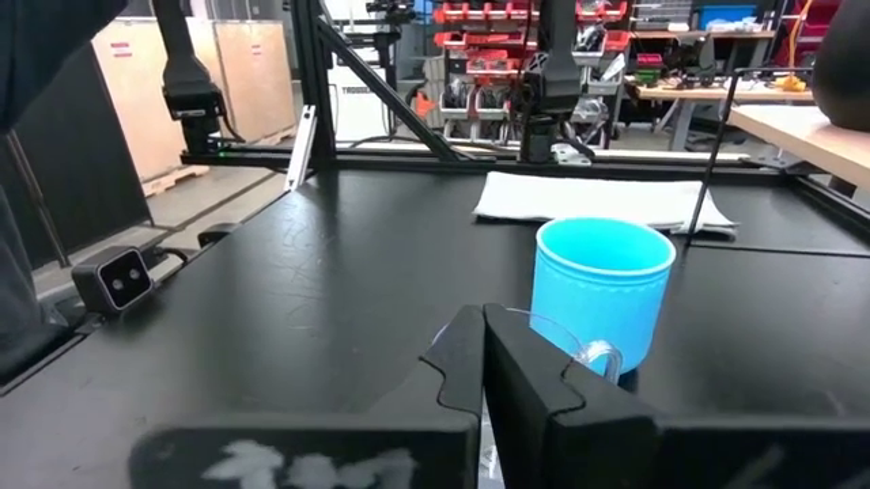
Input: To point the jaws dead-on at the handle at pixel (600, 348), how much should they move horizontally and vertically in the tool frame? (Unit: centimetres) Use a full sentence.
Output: To line the gripper up with the handle at pixel (600, 348) in its own frame, it should move 7 centimetres to the right and 7 centimetres down.
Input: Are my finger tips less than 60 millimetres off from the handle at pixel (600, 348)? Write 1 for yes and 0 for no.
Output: 0
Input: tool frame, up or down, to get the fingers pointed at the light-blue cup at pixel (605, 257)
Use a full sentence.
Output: In the tool frame, the vertical direction toward the light-blue cup at pixel (605, 257) is down.
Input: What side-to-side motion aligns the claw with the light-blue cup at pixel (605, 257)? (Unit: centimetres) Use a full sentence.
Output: I need to move sideways to line up with the light-blue cup at pixel (605, 257), and the move is 12 centimetres to the right.
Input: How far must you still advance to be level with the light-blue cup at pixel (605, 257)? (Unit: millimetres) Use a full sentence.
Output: Only counting the approach direction, the light-blue cup at pixel (605, 257) is forward of the fingertip plane by 207 millimetres.
